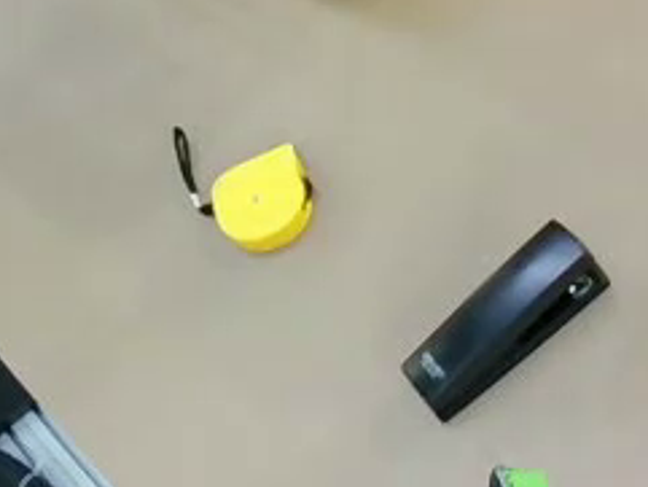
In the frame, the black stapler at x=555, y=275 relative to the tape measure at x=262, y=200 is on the right.
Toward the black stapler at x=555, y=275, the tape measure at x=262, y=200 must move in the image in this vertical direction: down.
